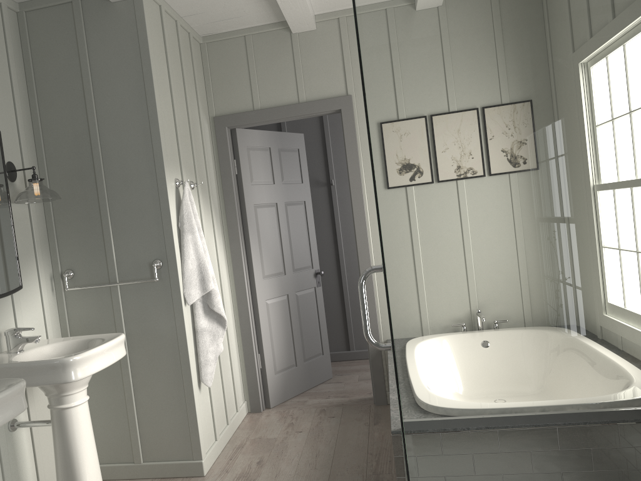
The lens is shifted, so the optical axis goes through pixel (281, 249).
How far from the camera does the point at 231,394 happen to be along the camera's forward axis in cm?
381

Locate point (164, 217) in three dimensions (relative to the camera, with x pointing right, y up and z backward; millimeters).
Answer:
(-652, 175, -3073)

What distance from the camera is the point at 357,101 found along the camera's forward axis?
3.85 meters

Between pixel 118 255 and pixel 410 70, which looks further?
pixel 118 255

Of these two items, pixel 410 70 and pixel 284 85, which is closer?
pixel 410 70

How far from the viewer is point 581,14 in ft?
3.16

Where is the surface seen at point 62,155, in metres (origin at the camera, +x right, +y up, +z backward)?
(-1.25, 0.53, -3.16)

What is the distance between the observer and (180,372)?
312 cm

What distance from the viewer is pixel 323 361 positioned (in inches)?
184

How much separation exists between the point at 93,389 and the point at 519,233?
282cm

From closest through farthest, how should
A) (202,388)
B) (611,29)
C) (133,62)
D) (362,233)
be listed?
1. (611,29)
2. (133,62)
3. (202,388)
4. (362,233)

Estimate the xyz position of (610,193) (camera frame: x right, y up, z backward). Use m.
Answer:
(0.58, 0.10, -0.97)

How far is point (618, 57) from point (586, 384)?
22.8 inches

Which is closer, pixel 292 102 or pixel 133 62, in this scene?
pixel 133 62

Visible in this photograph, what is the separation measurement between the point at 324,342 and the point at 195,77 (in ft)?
7.77

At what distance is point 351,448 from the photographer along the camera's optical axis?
327 cm

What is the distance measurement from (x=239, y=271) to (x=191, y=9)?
5.87 feet

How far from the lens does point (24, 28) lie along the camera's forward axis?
315cm

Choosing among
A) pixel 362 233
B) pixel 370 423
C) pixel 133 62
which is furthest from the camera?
pixel 362 233

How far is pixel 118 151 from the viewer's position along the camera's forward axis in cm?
310

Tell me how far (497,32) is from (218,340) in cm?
260

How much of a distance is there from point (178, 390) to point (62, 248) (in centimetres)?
105

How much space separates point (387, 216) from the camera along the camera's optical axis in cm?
104
